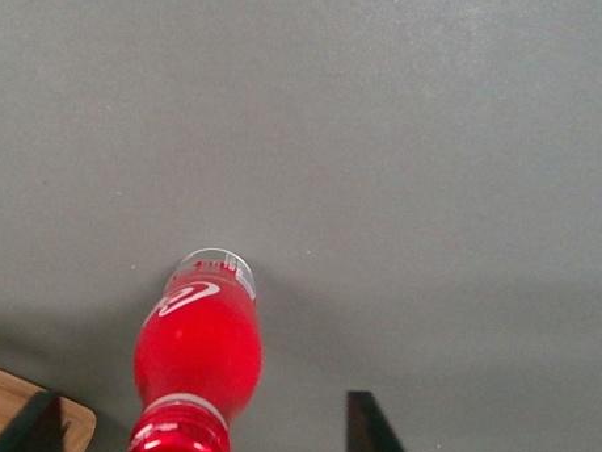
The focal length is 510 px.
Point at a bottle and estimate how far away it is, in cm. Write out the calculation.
Location: (200, 347)
Opposite edges: (133, 369), (246, 403)
Size in pixels = sqrt((246 - 133)^2 + (403 - 369)^2) = 118 px
Physical size: about 4.4 cm
Depth = focal length * physical size / size in pixels = 510 * 4.4 / 118 = 19.0 cm
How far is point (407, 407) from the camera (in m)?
0.33
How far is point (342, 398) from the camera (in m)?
0.33
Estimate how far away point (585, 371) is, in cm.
32.6
